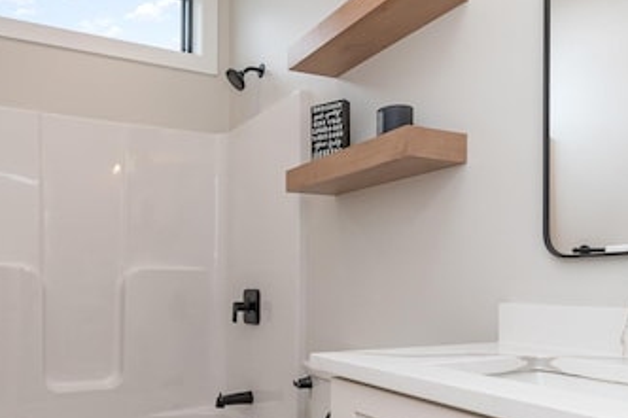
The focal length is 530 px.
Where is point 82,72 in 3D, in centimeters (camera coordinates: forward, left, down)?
(251, 112, -65)

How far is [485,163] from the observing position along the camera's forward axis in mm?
1432

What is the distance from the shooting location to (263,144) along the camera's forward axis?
2.39 metres

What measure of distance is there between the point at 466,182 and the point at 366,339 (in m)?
0.61

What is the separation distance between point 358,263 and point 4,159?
1.64m

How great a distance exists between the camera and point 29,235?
7.46ft

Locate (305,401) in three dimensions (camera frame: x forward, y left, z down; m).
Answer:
(2.00, 0.04, 0.75)

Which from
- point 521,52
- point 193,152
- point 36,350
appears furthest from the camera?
point 193,152

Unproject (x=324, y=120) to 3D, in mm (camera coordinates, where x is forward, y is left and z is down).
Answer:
(1882, -19, -290)

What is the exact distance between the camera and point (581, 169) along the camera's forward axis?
124 cm

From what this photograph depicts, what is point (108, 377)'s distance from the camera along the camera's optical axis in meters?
2.36

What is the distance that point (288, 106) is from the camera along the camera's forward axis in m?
2.19

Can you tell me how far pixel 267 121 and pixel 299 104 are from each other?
271 millimetres

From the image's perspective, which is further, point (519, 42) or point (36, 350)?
point (36, 350)

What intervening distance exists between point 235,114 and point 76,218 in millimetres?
977

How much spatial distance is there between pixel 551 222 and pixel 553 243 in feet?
0.15

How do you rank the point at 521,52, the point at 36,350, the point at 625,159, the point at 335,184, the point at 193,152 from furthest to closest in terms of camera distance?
the point at 193,152
the point at 36,350
the point at 335,184
the point at 521,52
the point at 625,159

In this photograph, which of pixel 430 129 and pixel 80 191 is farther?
pixel 80 191

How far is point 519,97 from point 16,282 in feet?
6.76

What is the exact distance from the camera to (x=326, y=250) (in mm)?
1999

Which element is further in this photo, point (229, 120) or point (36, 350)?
point (229, 120)

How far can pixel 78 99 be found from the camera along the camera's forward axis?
8.15ft

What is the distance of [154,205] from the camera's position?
8.55 feet
